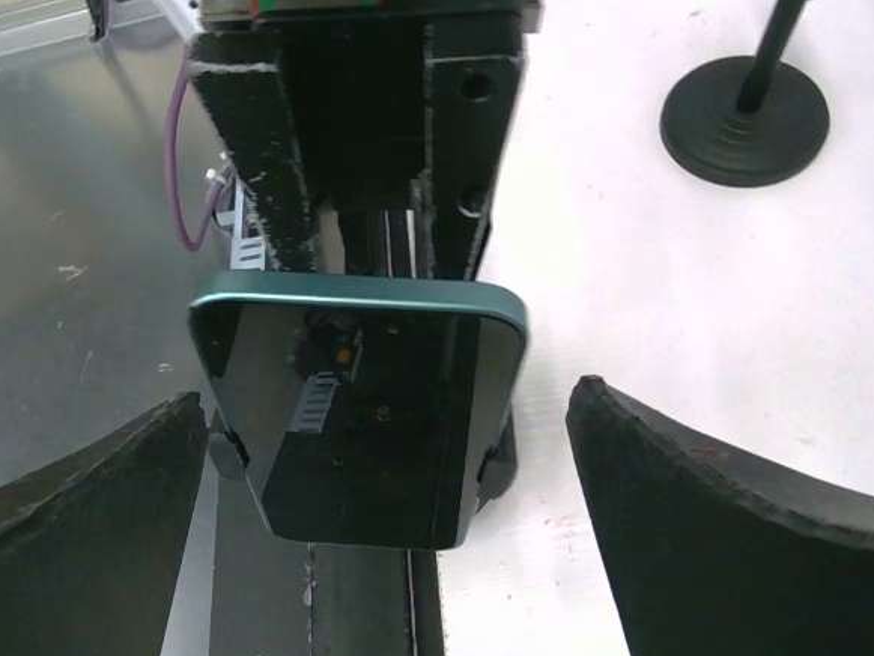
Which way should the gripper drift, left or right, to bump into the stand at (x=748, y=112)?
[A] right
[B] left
[A]
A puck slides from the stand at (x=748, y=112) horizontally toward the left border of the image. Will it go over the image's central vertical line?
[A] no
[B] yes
[B]
